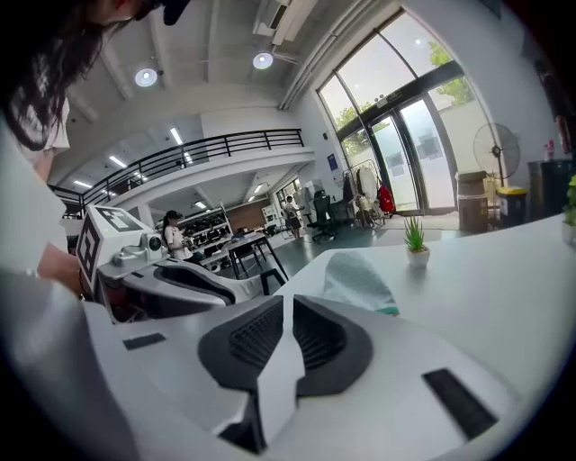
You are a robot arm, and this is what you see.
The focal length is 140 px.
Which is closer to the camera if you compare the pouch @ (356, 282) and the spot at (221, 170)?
The pouch @ (356, 282)
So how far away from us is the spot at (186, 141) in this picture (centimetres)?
Around 324cm
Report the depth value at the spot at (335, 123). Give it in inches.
Around 130in
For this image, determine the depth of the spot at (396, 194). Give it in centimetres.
Around 269cm
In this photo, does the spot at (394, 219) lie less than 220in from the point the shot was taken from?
Yes
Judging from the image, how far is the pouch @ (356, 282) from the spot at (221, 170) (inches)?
Around 150in
